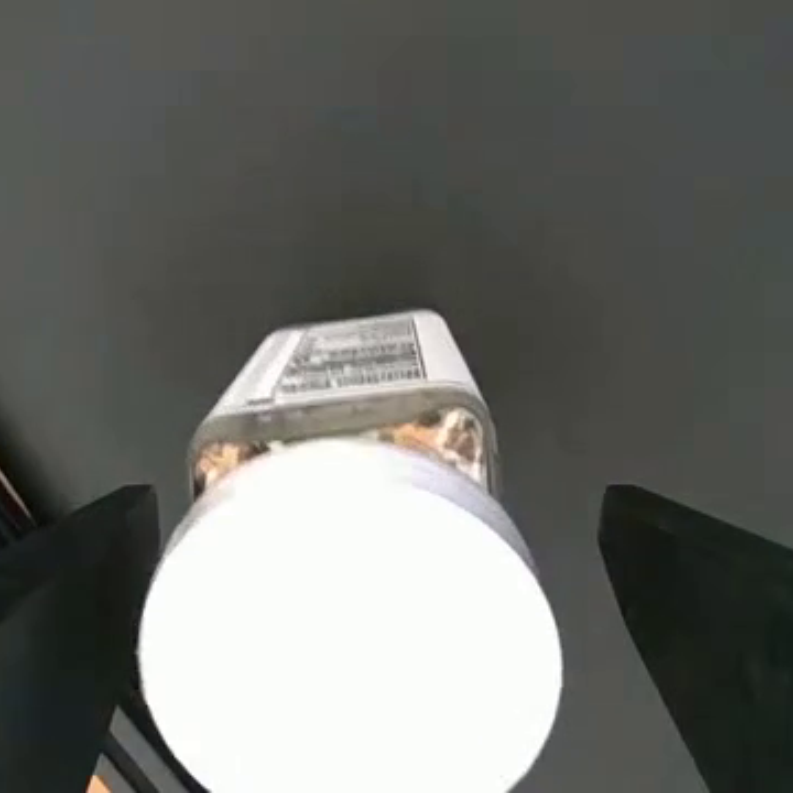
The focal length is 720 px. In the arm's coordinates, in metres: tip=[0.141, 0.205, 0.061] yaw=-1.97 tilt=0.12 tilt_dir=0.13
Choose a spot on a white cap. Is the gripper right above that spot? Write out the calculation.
White cap: pixel (351, 653)
Where the gripper would land: (378, 527)
Offset right in the picture ≈ -0.004 m
Offset up in the picture ≈ 0.003 m
Picture right, in the arm's axes = (cos(yaw), sin(yaw)) = (cos(-1.97), sin(-1.97)) = (-0.389, -0.921)
Picture up, in the arm's axes = (-sin(yaw), cos(yaw)) = (0.921, -0.389)
Move = offset right * picture right + offset up * picture up = -0.004 * (-0.389, -0.921) + 0.003 * (0.921, -0.389) = (0.004, 0.003) m
Goal = tip + move = (0.141, 0.205) + (0.004, 0.003) = (0.145, 0.208) m
Distance to move = sqrt(0.004^2 + 0.003^2) = 0.005 m
Lined up (within 0.02 m)? 0.005 < 0.02, so yes
